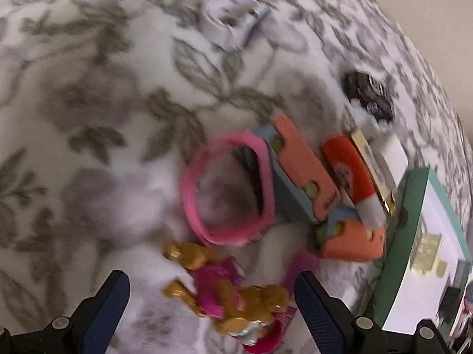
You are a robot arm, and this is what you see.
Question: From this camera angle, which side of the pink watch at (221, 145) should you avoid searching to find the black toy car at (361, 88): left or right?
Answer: left

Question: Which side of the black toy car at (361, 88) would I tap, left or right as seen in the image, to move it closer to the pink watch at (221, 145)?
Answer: right

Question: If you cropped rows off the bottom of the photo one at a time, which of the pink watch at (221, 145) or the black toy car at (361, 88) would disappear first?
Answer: the pink watch

